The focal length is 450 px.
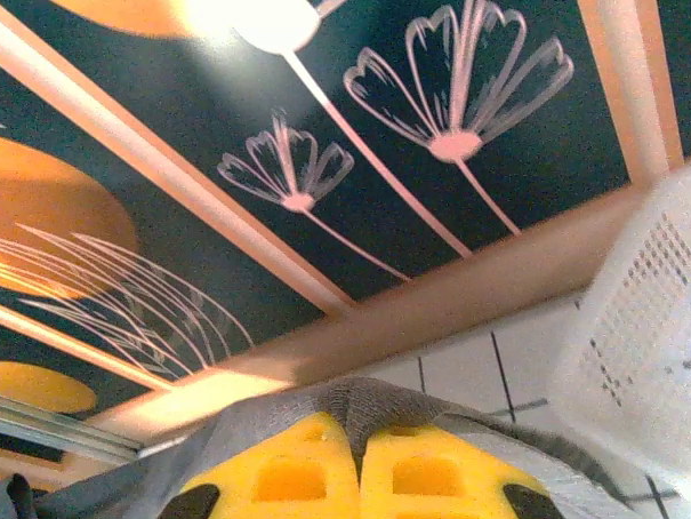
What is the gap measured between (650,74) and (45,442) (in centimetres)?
97.7

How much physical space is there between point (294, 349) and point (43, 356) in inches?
14.03

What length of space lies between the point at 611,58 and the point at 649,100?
0.05 metres

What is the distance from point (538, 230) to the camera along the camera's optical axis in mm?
449

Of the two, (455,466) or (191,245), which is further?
(191,245)

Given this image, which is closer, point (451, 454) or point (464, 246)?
point (451, 454)

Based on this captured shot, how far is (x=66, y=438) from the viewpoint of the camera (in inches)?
31.00

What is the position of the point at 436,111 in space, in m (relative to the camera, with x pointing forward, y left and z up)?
(0.356, -0.072, 0.116)

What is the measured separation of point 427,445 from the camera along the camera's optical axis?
0.240 feet

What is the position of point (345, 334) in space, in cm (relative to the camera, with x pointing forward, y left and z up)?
(58.6, 0.0, -9.7)

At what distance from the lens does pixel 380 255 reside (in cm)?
48.0

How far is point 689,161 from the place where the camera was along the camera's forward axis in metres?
0.39

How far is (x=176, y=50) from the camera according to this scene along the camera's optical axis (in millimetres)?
320

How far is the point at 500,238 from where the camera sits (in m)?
0.46

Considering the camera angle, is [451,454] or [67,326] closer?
[451,454]

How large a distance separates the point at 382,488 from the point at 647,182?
0.45 m

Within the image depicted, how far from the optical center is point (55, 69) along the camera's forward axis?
0.33 metres
